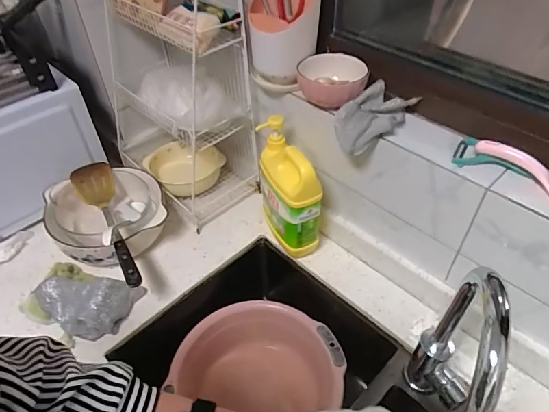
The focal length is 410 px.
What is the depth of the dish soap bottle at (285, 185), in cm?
76.1
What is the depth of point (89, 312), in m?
0.696
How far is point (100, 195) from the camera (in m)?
0.756
